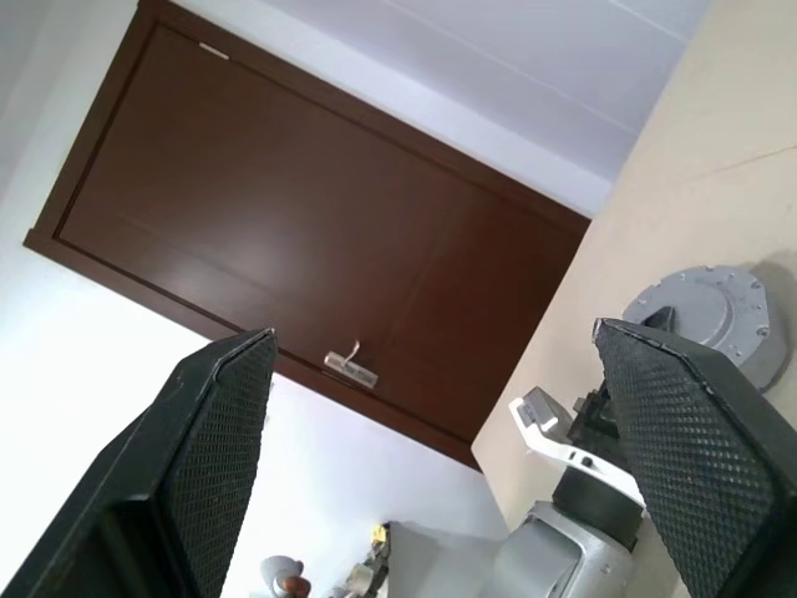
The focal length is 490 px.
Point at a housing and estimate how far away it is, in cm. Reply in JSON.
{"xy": [704, 313], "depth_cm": 29.2}
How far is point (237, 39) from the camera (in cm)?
122.0
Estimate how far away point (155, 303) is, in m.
1.25
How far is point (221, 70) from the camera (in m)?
1.22
